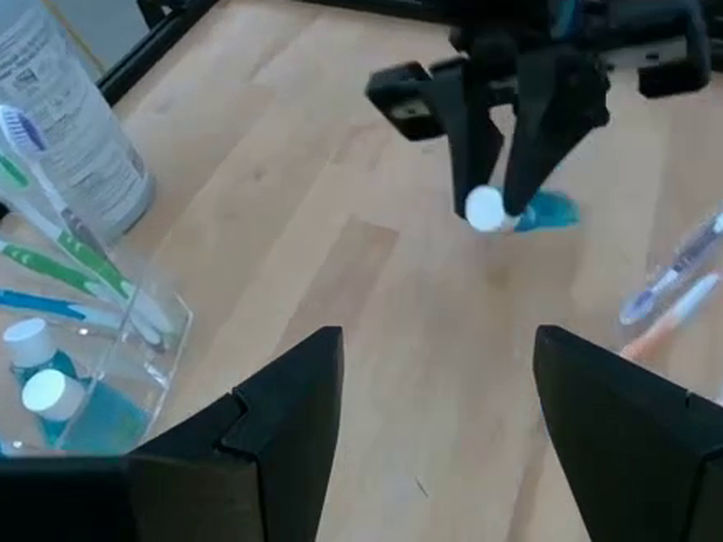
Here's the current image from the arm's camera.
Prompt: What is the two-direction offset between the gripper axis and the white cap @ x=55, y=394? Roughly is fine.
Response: It's 7 in to the left and 4 in down.

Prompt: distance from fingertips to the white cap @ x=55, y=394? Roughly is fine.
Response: Around 10 in, I'd say.

